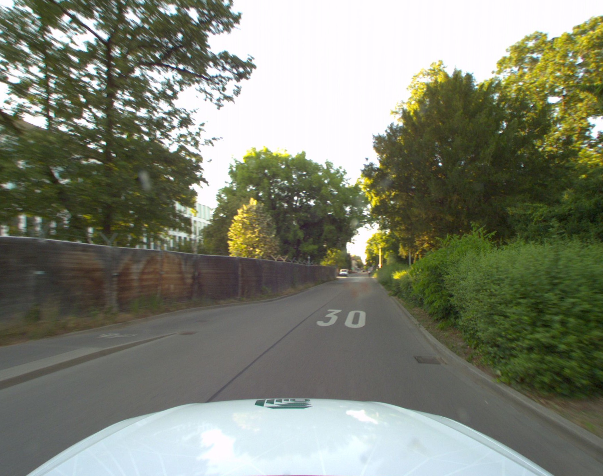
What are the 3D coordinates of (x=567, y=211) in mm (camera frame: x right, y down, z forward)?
(6918, -631, 9492)

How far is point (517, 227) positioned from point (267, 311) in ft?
29.8

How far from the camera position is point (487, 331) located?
5.07 meters

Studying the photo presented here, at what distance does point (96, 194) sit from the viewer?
10072mm

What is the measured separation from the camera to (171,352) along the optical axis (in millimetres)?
6237

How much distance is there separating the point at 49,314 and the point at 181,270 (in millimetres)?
6099

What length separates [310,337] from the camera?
7638 mm

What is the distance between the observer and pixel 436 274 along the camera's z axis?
9.98 metres

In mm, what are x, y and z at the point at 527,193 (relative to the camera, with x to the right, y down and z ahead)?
(8799, -1642, 14201)

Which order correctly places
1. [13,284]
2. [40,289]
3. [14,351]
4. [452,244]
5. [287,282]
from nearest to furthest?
[14,351] → [13,284] → [40,289] → [452,244] → [287,282]

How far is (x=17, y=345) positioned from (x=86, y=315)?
257cm

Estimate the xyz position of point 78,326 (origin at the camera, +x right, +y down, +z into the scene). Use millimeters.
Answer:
(-5966, 2308, 8374)

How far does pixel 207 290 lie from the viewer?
15.1 m

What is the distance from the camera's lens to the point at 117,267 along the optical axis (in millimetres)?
10245

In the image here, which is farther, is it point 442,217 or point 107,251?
point 442,217

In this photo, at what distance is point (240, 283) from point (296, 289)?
8.92 m

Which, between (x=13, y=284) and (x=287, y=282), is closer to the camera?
(x=13, y=284)

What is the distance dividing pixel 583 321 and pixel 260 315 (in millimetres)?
9102

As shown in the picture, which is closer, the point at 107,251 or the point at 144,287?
the point at 107,251

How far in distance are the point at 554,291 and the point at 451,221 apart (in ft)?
37.0

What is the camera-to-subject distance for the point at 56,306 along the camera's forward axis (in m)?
7.70

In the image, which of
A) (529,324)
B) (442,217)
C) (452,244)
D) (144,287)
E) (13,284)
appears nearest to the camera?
(529,324)

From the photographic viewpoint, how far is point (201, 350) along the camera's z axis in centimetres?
643
